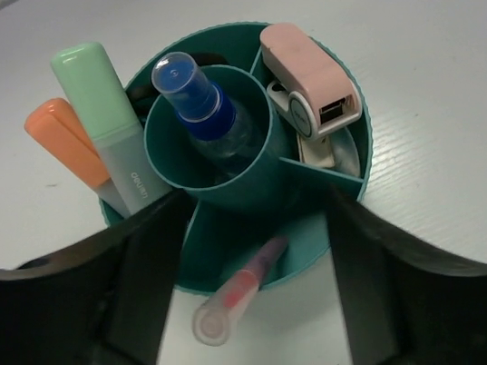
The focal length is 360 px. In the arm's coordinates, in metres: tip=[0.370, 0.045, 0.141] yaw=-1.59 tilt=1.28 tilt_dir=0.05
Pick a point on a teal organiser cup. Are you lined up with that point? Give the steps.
Teal organiser cup: pixel (269, 201)
Where the gripper would land if it went straight down: (289, 228)
Offset right in the image ≈ -0.004 m
Offset up in the image ≈ 0.009 m
Image right, in the arm's axes = (cos(yaw), sin(yaw)) = (cos(-1.59), sin(-1.59)) = (-0.019, -1.000)
Image up, in the arm's axes = (-sin(yaw), cos(yaw)) = (1.000, -0.019)
Move = offset right × image right + offset up × image up = -0.004 × (-0.019, -1.000) + 0.009 × (1.000, -0.019) = (0.009, 0.004) m
Target = tip + move = (0.370, 0.045) + (0.009, 0.004) = (0.379, 0.049) m
Length of the move = √(0.009² + 0.004²) = 0.010 m
Lined up (within 0.02 m)? 0.010 < 0.02, so yes
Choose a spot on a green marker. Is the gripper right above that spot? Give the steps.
Green marker: pixel (83, 70)
Where the gripper would land if it went straight down: (289, 228)
Offset right in the image ≈ -0.069 m
Offset up in the image ≈ 0.053 m
Image right, in the arm's axes = (cos(yaw), sin(yaw)) = (cos(-1.59), sin(-1.59)) = (-0.019, -1.000)
Image up, in the arm's axes = (-sin(yaw), cos(yaw)) = (1.000, -0.019)
Move = offset right × image right + offset up × image up = -0.069 × (-0.019, -1.000) + 0.053 × (1.000, -0.019) = (0.054, 0.068) m
Target = tip + move = (0.370, 0.045) + (0.054, 0.068) = (0.424, 0.113) m
Length of the move = √(0.054² + 0.068²) = 0.087 m
Lined up (within 0.02 m)? 0.087 ≥ 0.02, so no
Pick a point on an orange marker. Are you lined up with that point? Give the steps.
Orange marker: pixel (53, 124)
Where the gripper would land if it went straight down: (289, 228)
Offset right in the image ≈ -0.091 m
Offset up in the image ≈ 0.035 m
Image right, in the arm's axes = (cos(yaw), sin(yaw)) = (cos(-1.59), sin(-1.59)) = (-0.019, -1.000)
Image up, in the arm's axes = (-sin(yaw), cos(yaw)) = (1.000, -0.019)
Move = offset right × image right + offset up × image up = -0.091 × (-0.019, -1.000) + 0.035 × (1.000, -0.019) = (0.037, 0.090) m
Target = tip + move = (0.370, 0.045) + (0.037, 0.090) = (0.407, 0.135) m
Length of the move = √(0.037² + 0.090²) = 0.097 m
Lined up (within 0.02 m)? 0.097 ≥ 0.02, so no
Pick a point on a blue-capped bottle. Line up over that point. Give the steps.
Blue-capped bottle: pixel (225, 133)
Where the gripper would land if it went straight down: (289, 228)
Offset right in the image ≈ -0.013 m
Offset up in the image ≈ 0.028 m
Image right, in the arm's axes = (cos(yaw), sin(yaw)) = (cos(-1.59), sin(-1.59)) = (-0.019, -1.000)
Image up, in the arm's axes = (-sin(yaw), cos(yaw)) = (1.000, -0.019)
Move = offset right × image right + offset up × image up = -0.013 × (-0.019, -1.000) + 0.028 × (1.000, -0.019) = (0.028, 0.012) m
Target = tip + move = (0.370, 0.045) + (0.028, 0.012) = (0.398, 0.057) m
Length of the move = √(0.028² + 0.012²) = 0.030 m
Lined up before moving (within 0.02 m)? 0.030 ≥ 0.02, so no
